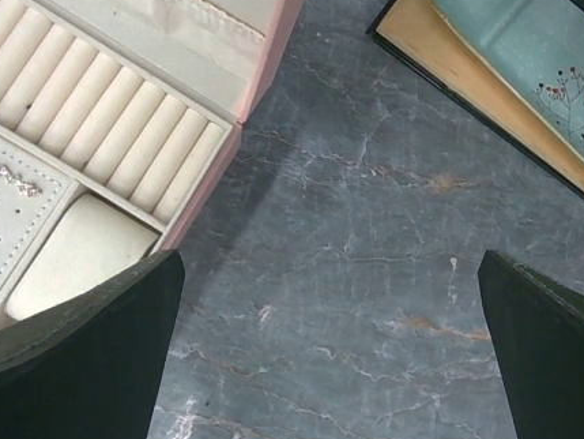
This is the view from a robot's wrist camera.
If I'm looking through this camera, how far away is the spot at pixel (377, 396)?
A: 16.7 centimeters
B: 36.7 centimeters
B: 36.7 centimeters
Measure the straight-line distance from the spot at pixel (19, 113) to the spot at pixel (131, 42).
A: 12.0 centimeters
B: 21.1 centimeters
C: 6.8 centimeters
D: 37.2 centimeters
C: 6.8 centimeters
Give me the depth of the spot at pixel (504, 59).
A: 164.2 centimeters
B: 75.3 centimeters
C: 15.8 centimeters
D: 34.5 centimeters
D: 34.5 centimeters
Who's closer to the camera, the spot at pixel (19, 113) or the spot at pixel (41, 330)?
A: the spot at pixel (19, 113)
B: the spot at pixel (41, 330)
B: the spot at pixel (41, 330)
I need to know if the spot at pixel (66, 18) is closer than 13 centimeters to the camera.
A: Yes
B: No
B: No
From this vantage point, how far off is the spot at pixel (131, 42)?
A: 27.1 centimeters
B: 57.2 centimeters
A: 27.1 centimeters
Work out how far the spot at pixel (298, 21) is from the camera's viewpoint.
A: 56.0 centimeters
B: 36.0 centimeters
B: 36.0 centimeters
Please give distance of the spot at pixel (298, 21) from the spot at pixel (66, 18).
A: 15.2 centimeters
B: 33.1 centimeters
A: 15.2 centimeters
